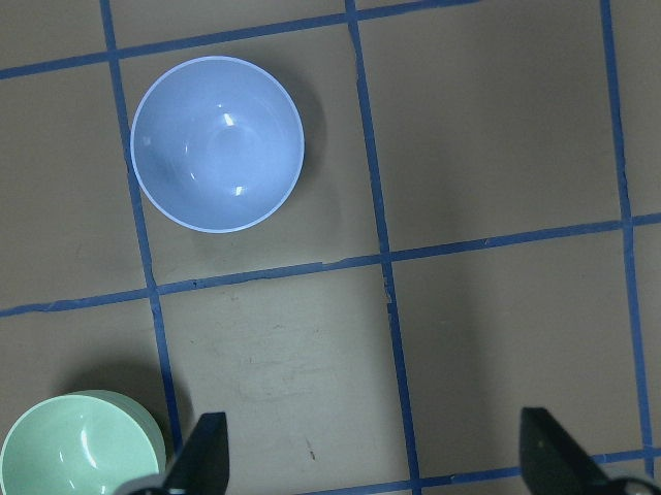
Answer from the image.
Depth to the spot at (232, 271), please.
(A) 22.5 centimetres
(B) 48.7 centimetres
-> (B) 48.7 centimetres
Depth to the spot at (51, 427), please.
(A) 30.3 centimetres
(B) 19.4 centimetres
(C) 47.4 centimetres
(D) 12.4 centimetres
-> (C) 47.4 centimetres
Depth to the spot at (21, 227), please.
(A) 13.7 centimetres
(B) 92.7 centimetres
(C) 49.0 centimetres
(D) 25.9 centimetres
-> (C) 49.0 centimetres
Depth to the spot at (478, 236), please.
(A) 47.9 centimetres
(B) 93.5 centimetres
(C) 182.7 centimetres
-> (A) 47.9 centimetres
Depth to the spot at (432, 158), please.
(A) 28.5 centimetres
(B) 47.5 centimetres
(C) 10.3 centimetres
(D) 17.2 centimetres
-> (B) 47.5 centimetres
Depth to the spot at (321, 360), please.
(A) 28.9 centimetres
(B) 49.1 centimetres
-> (B) 49.1 centimetres
